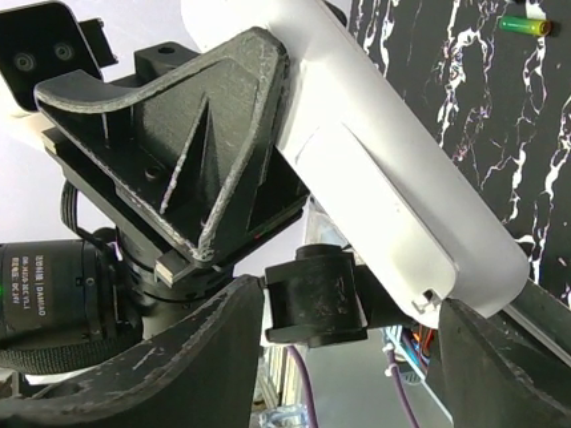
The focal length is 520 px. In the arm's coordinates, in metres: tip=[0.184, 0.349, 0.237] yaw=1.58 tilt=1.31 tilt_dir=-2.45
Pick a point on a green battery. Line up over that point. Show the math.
Green battery: pixel (521, 25)
Spot straight below the gripper: (406, 308)
Gap right in the image ≈ -0.159 m, after correcting for the viewing angle (in raw pixels, the point is right of the landing spot)
Gap up in the image ≈ 0.171 m
Image right, in the arm's axes = (cos(yaw), sin(yaw)) = (cos(1.58), sin(1.58)) = (-0.009, 1.000)
Image up, in the arm's axes = (-sin(yaw), cos(yaw)) = (-1.000, -0.009)
Move = gap right × image right + gap up × image up = -0.159 × (-0.009, 1.000) + 0.171 × (-1.000, -0.009) = (-0.170, -0.161) m
Goal = tip + move = (0.184, 0.349) + (-0.170, -0.161) = (0.014, 0.188) m
Length of the move = √((-0.170)² + (-0.161)²) = 0.234 m
Lined up to begin with (within 0.02 m)? 0.234 ≥ 0.02, so no
